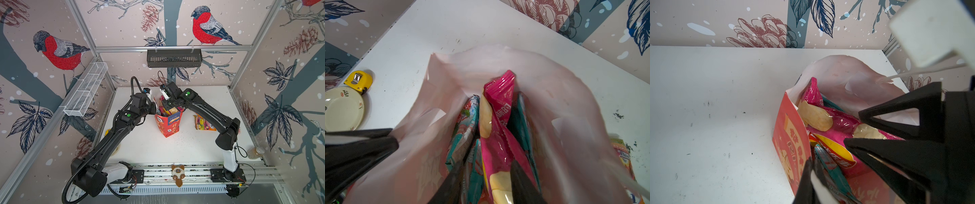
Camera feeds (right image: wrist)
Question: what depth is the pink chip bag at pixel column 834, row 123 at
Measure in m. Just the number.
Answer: 0.170

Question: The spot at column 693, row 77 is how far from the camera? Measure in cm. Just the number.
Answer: 34.9

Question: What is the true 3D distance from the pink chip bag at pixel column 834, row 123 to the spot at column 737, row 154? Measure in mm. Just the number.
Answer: 278

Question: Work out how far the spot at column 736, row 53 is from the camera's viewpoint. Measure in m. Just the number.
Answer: 0.426

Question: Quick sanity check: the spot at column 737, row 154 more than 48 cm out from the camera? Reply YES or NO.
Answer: NO

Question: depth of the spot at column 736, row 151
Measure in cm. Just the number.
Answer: 29.8

